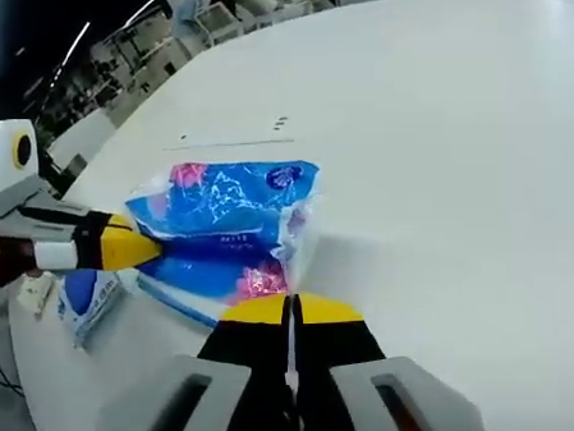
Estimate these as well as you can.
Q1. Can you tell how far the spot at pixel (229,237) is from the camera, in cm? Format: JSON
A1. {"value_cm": 14.5}

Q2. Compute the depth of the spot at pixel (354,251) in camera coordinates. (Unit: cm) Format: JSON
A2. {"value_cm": 18.5}

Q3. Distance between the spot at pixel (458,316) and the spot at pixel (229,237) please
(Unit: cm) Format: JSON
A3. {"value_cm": 14.1}

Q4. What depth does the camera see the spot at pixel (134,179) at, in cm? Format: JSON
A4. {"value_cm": 41.3}

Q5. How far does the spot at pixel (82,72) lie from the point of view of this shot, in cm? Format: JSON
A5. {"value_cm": 345.4}

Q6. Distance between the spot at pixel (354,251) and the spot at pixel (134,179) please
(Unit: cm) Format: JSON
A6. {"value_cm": 39.4}

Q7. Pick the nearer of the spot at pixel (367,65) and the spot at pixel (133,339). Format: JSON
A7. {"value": "spot at pixel (133,339)"}

